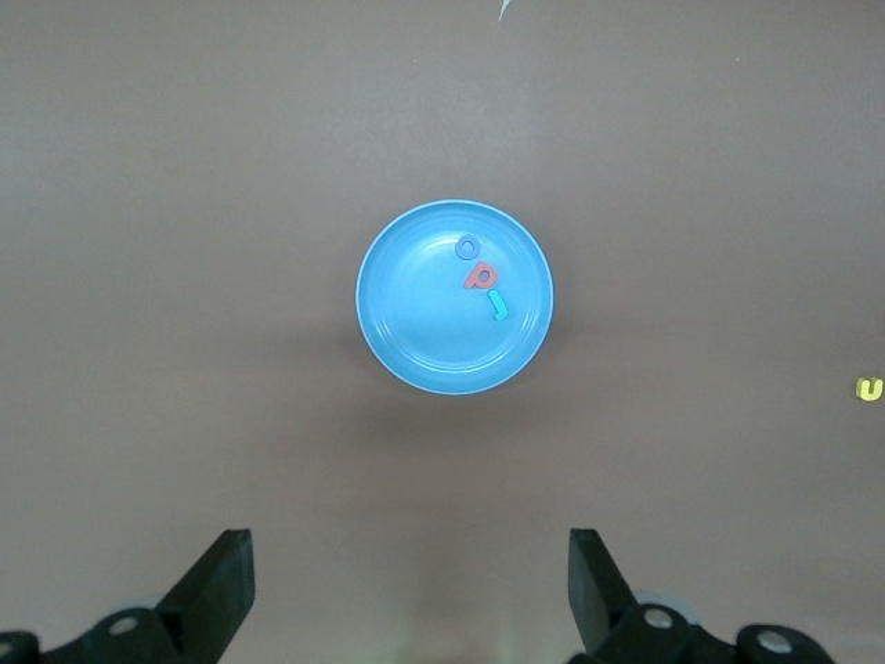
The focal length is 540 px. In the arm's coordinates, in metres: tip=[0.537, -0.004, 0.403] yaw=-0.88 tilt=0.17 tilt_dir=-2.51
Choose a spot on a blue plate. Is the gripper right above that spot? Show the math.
Blue plate: pixel (457, 282)
Going straight down, the gripper lands at: (439, 299)
Gap right in the picture ≈ 0.018 m
Gap up in the picture ≈ 0.017 m
Picture right, in the arm's axes = (cos(yaw), sin(yaw)) = (cos(-0.88), sin(-0.88)) = (0.637, -0.771)
Picture up, in the arm's axes = (-sin(yaw), cos(yaw)) = (0.771, 0.637)
Move = gap right × picture right + gap up × picture up = 0.018 × (0.637, -0.771) + 0.017 × (0.771, 0.637) = (0.025, -0.003) m
New position = tip + move = (0.537, -0.004) + (0.025, -0.003) = (0.562, -0.007) m
Distance to move = √(0.025² + (-0.003)²) = 0.025 m
Lined up (within 0.02 m)? 0.025 ≥ 0.02, so no
